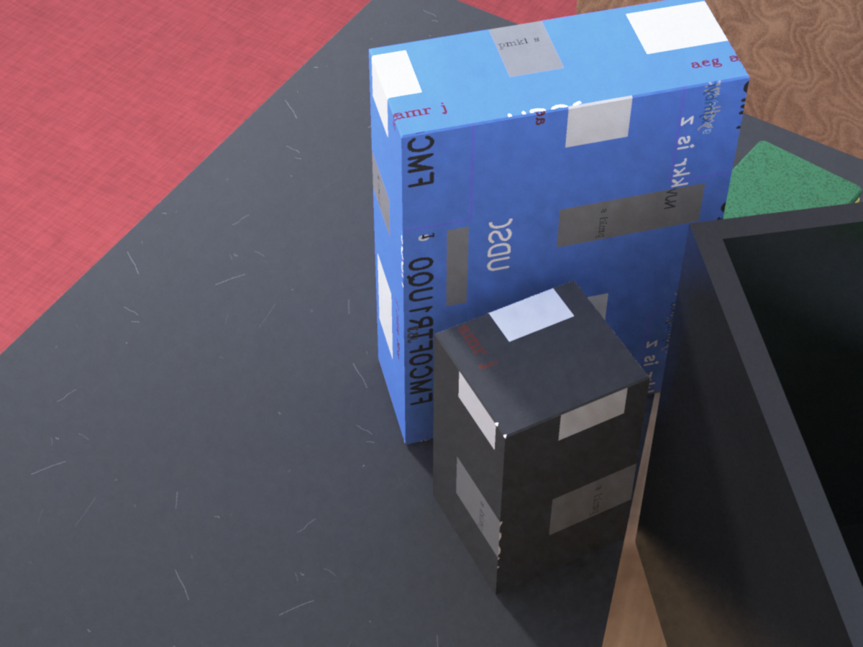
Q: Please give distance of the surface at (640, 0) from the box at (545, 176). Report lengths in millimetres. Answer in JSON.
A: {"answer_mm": 719}
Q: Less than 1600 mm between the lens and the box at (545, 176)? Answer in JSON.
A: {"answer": true}
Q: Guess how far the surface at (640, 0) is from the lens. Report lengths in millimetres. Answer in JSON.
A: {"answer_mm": 1409}
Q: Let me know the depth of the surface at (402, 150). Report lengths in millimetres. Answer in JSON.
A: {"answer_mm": 699}
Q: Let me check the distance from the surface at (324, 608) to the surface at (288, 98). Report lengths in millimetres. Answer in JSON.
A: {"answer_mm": 364}
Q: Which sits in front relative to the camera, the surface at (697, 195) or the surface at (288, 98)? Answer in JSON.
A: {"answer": "surface at (697, 195)"}
